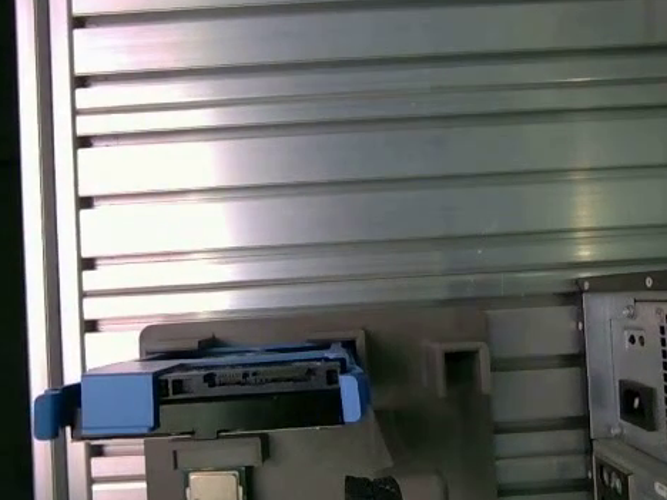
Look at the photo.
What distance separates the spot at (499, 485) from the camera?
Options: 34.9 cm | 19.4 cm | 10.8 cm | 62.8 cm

34.9 cm

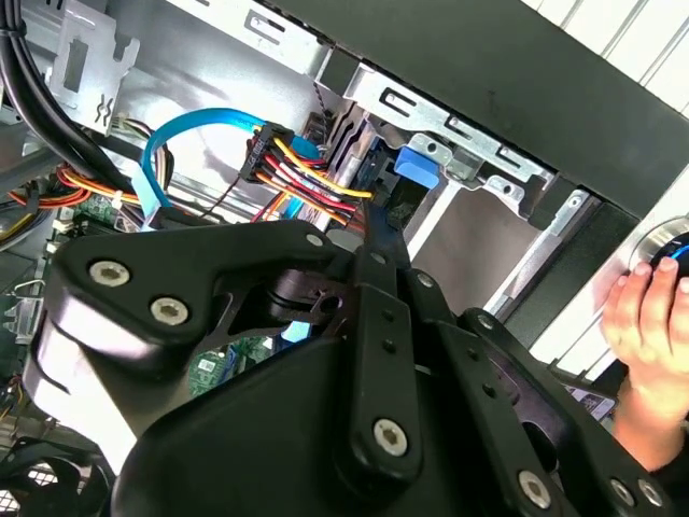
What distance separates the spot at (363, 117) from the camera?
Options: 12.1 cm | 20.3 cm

20.3 cm

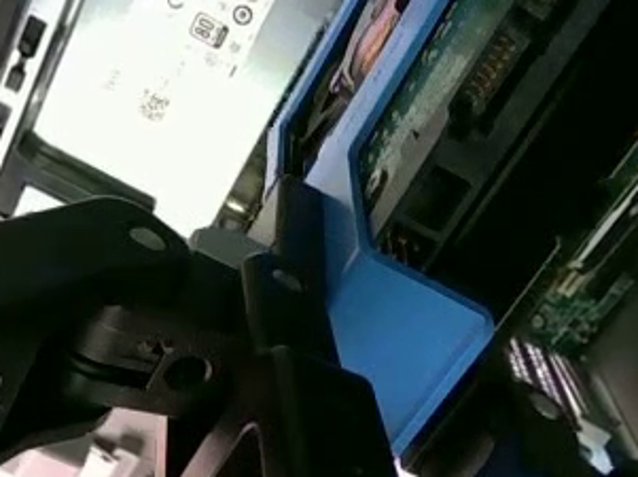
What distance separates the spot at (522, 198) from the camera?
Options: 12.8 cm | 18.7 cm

12.8 cm

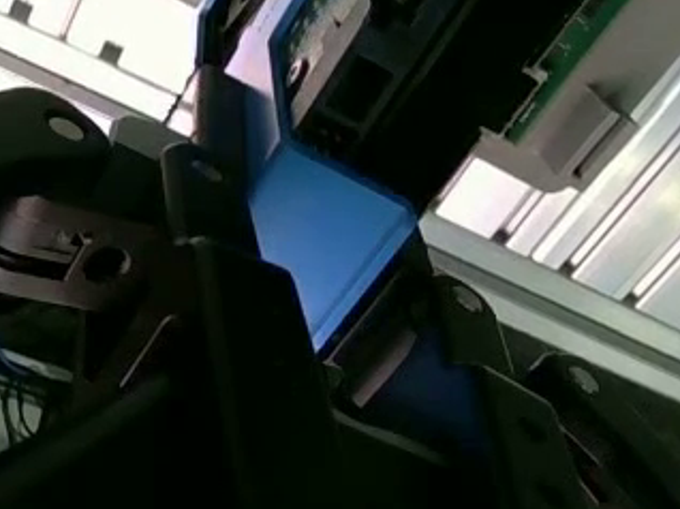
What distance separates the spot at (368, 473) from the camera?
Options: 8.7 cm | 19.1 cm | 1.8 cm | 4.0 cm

8.7 cm

